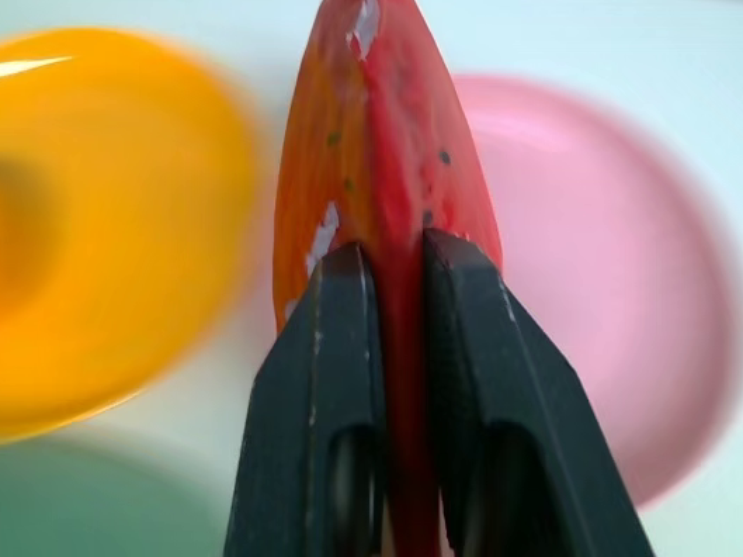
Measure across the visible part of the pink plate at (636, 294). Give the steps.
True span: about 17.4 cm
Edge pixels: (511, 79), (717, 433)
Span in the image = sqrt((717 - 511)^2 + (433 - 79)^2) = 410 px
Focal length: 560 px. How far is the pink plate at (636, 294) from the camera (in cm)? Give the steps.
Distance from the camera = focal length * true span / span in the image = 560 * 17.4 / 410 = 23.8 cm
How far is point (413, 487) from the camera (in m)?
0.071
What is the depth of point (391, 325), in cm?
7.7
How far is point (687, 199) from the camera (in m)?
0.245
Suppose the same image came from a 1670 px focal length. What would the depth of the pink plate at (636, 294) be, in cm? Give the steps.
Distance from the camera = focal length * true span / span in the image = 1670 * 17.4 / 410 = 70.9 cm
